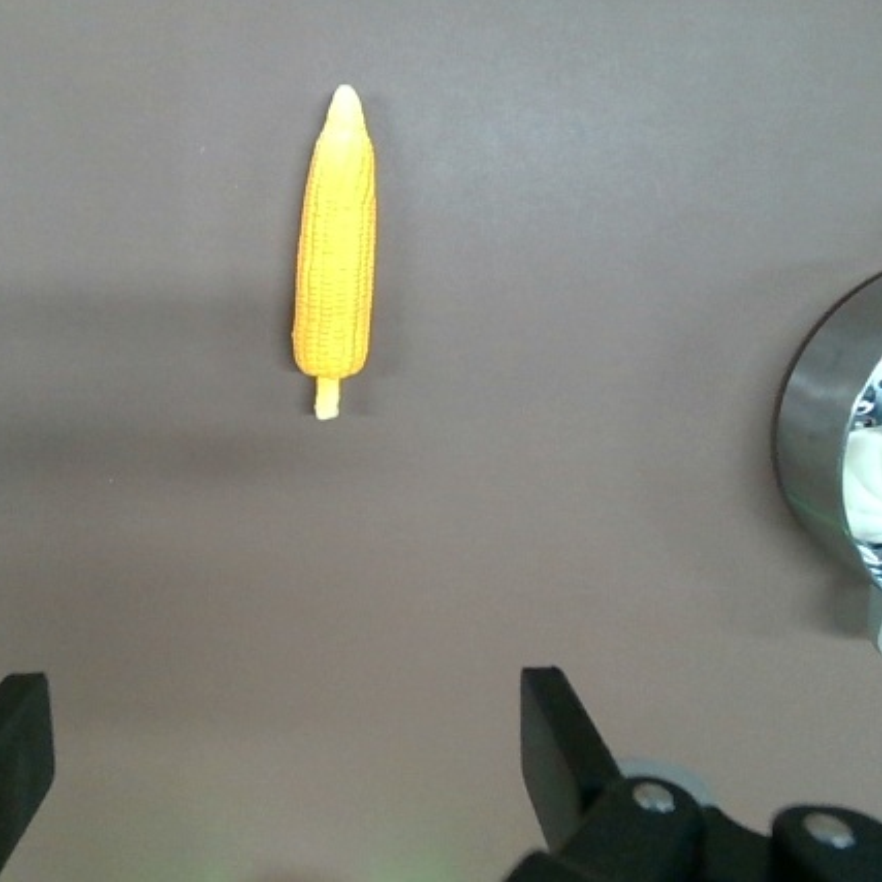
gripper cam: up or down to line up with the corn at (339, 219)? up
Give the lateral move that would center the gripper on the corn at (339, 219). 13 millimeters right
